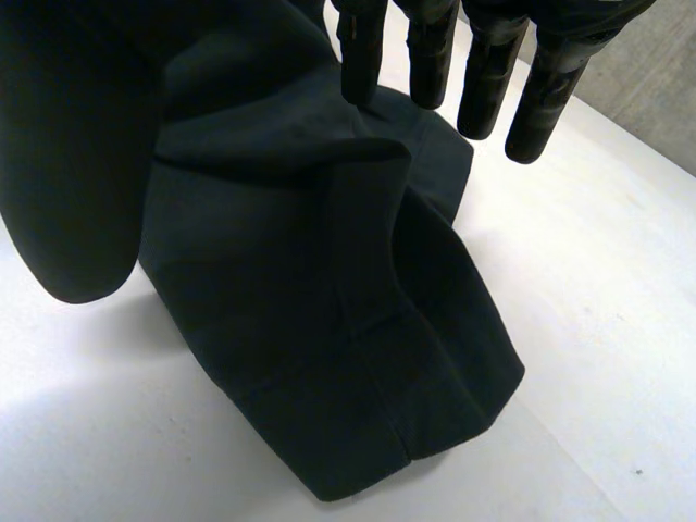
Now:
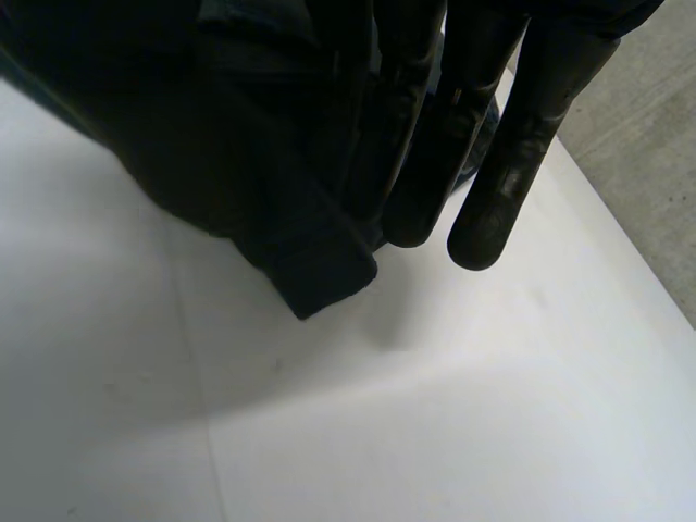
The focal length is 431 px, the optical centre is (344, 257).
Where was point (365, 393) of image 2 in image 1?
[569, 416]
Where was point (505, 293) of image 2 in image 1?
[623, 279]
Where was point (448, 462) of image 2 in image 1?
[655, 448]
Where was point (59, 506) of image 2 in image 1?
out of view
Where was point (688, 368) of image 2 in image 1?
out of view
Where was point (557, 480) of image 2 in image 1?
out of view
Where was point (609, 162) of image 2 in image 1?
[648, 112]
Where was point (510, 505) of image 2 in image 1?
out of view
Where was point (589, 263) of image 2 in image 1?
[674, 217]
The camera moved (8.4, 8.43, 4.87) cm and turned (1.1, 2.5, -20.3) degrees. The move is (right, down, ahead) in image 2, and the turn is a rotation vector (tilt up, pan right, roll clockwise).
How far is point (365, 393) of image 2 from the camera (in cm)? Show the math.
Match in image 1: (569, 416)
Lens distortion: small
Without the rotation = (569, 416) rotated by (-1.1, -2.5, 20.3) degrees = (479, 487)
Parallax in x = 479 − 365 = 114 px
Pixels from centre = 479 − 344 = 135 px
Depth = (focal length × move right − pixels from centre × move ahead) / parallax = (431 × 8.4 − 135 × 4.87) / 114 = (3620.4 − 657.45) / 114 = 2962.95 / 114 = 26.0 cm
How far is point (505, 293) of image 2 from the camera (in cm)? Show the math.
Match in image 1: (623, 279)
Lens distortion: small
Without the rotation = (623, 279) rotated by (-1.1, -2.5, 20.3) degrees = (573, 377)
Parallax in y = 377 − 293 = 84 px
Pixels from centre = 377 − 257 = 120 px
Depth = (focal length × move down − pixels from centre × move ahead) / parallax = (431 × 8.43 − 120 × 4.87) / 84 = (3633.33 − 584.4) / 84 = 3048.93 / 84 = 36.3 cm
